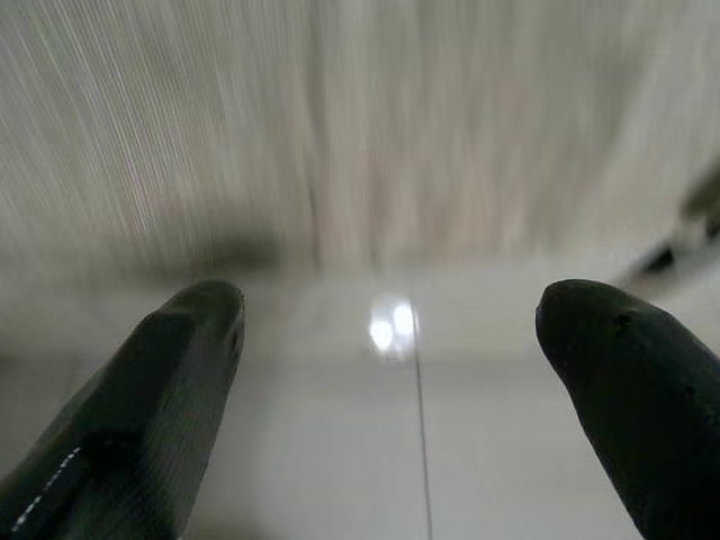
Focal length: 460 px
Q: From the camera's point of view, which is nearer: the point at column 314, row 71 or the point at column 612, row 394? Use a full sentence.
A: Of the point at column 314, row 71 and the point at column 612, row 394, the shallower in depth is the point at column 612, row 394.
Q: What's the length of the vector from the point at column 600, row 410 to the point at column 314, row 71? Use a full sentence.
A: As the crow flies, the point at column 600, row 410 to the point at column 314, row 71 is 18.3 cm.
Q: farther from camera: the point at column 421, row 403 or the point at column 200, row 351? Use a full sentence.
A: Of the point at column 421, row 403 and the point at column 200, row 351, the one farther from the camera is the point at column 421, row 403.
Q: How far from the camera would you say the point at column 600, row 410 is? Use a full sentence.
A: Seen from the camera, the point at column 600, row 410 lies at a depth of 7.9 cm.
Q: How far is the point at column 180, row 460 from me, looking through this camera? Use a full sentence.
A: The point at column 180, row 460 lies at roughly 6.6 cm from the camera.
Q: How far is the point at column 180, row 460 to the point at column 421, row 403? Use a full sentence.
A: From the point at column 180, row 460 to the point at column 421, row 403 it is 74.4 cm.
